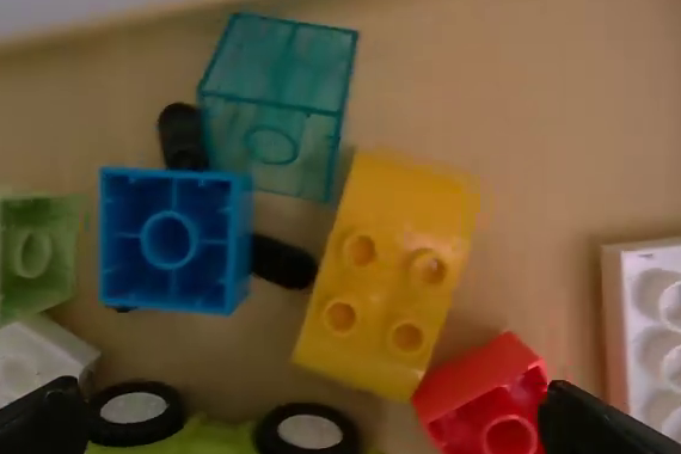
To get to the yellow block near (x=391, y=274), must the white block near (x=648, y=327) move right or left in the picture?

left

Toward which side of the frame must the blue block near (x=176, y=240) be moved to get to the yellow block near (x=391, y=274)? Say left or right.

right

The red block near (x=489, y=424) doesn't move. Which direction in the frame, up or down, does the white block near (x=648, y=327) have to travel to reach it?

down

